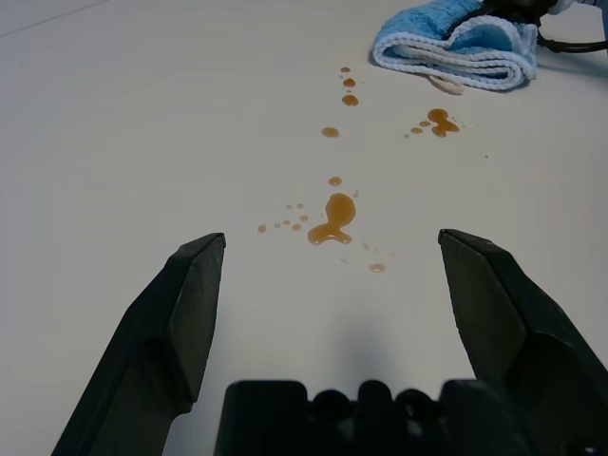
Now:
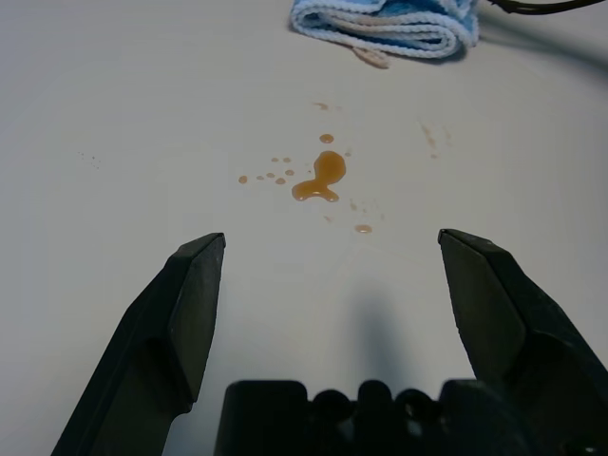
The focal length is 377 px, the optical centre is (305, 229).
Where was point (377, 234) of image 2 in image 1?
[390, 272]
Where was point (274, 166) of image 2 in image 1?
[289, 213]
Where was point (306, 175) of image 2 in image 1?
[319, 219]
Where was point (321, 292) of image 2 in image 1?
[341, 333]
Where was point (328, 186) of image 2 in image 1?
[340, 229]
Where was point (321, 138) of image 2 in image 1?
[330, 181]
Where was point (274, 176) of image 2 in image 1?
[290, 223]
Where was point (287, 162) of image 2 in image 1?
[301, 208]
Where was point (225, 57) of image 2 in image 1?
[235, 108]
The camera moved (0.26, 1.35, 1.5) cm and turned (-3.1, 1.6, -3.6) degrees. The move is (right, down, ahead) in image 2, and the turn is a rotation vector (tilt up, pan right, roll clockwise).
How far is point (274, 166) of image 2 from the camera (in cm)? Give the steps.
Match in image 1: (289, 213)
Lens distortion: small
Corrected for the turn = (289, 213) rotated by (3.1, -1.6, 3.6) degrees = (280, 191)
Disparity in y = 191 − 166 = 25 px
Pixels from centre = 191 − 229 = -38 px
Depth = (focal length × move down − pixels from centre × move ahead) ÷ disparity = (377 × 1.35 − (-38) × 1.5) ÷ 25 = (508.95 − (-57)) ÷ 25 = 565.95 ÷ 25 = 22.6 cm
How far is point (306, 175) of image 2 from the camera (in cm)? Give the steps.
Match in image 1: (319, 219)
Lens distortion: small
Corrected for the turn = (319, 219) rotated by (3.1, -1.6, 3.6) degrees = (310, 199)
Disparity in y = 199 − 175 = 24 px
Pixels from centre = 199 − 229 = -30 px
Depth = (focal length × move down − pixels from centre × move ahead) ÷ disparity = (377 × 1.35 − (-30) × 1.5) ÷ 24 = (508.95 − (-45)) ÷ 24 = 553.95 ÷ 24 = 23.1 cm
